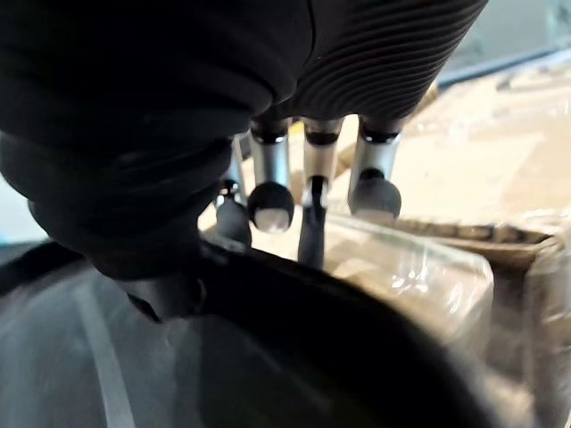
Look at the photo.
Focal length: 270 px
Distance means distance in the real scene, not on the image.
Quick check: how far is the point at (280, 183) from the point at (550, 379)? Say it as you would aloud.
Five inches.
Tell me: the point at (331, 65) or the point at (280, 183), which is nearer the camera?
The point at (331, 65).
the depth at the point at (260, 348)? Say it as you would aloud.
Four inches.
